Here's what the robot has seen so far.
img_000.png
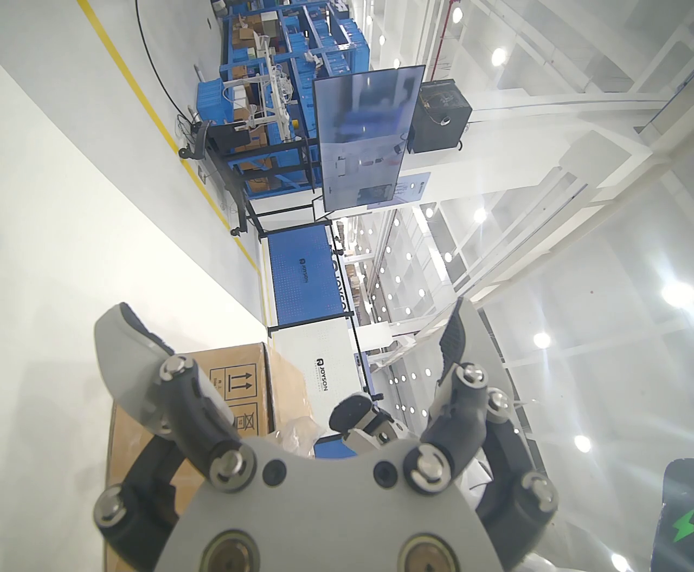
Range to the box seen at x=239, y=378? 0.26m
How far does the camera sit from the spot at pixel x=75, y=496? 0.19m
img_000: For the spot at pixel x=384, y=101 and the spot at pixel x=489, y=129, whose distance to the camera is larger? The spot at pixel x=489, y=129
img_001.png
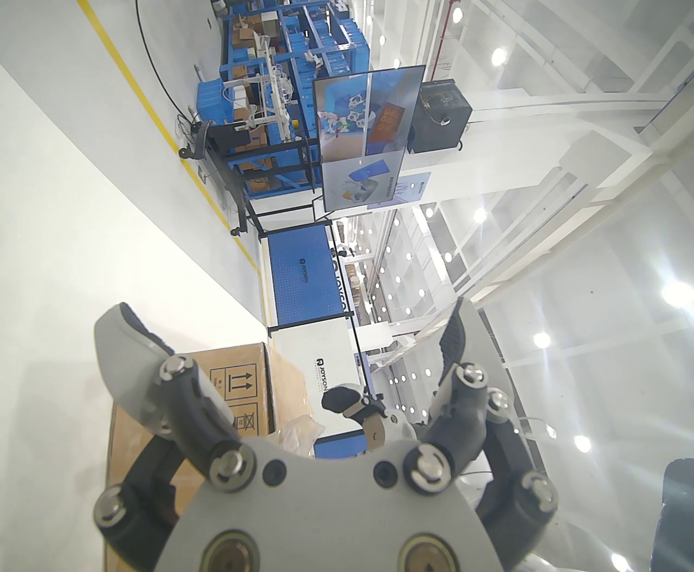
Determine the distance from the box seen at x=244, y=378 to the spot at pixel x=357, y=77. 2.18m
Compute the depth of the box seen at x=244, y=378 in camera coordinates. 0.26m
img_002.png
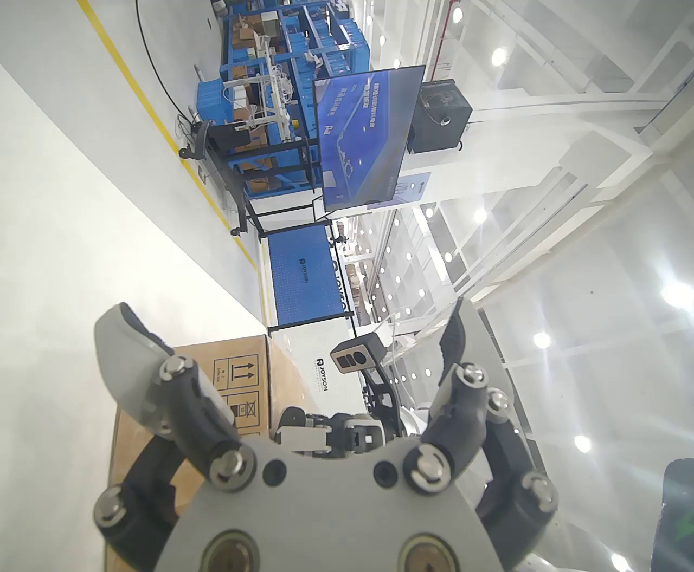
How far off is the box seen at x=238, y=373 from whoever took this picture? 0.26m
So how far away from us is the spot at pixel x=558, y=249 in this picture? 4.04m
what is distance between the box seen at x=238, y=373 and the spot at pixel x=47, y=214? 0.23m
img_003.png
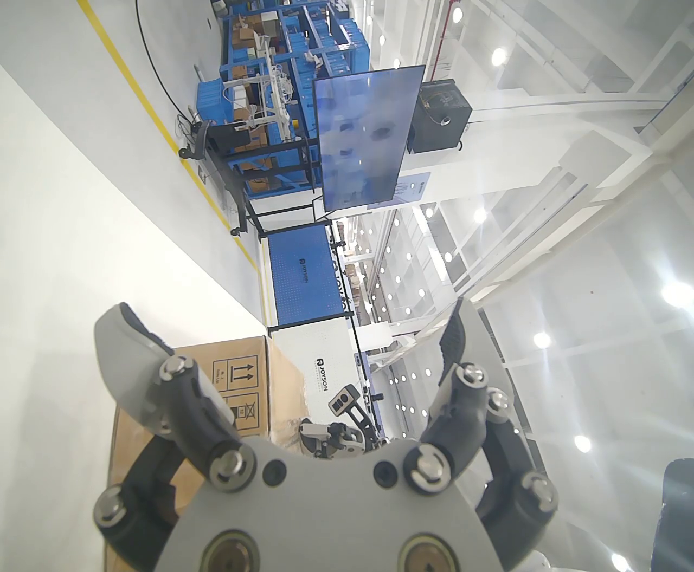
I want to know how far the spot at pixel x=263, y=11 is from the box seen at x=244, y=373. 5.73m
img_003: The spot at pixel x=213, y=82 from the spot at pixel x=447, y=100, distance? 2.53m
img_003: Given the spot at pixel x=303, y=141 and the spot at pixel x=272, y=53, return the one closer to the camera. The spot at pixel x=303, y=141
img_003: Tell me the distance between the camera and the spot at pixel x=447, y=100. 2.86m
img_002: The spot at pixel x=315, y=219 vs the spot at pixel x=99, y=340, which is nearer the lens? The spot at pixel x=99, y=340
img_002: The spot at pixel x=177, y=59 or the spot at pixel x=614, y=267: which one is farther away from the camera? The spot at pixel x=614, y=267
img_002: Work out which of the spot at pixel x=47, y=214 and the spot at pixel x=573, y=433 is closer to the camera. The spot at pixel x=47, y=214
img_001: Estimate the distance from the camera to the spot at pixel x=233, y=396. 0.25m
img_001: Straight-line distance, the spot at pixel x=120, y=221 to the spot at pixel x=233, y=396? 0.26m
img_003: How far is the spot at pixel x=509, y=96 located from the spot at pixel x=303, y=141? 2.98m
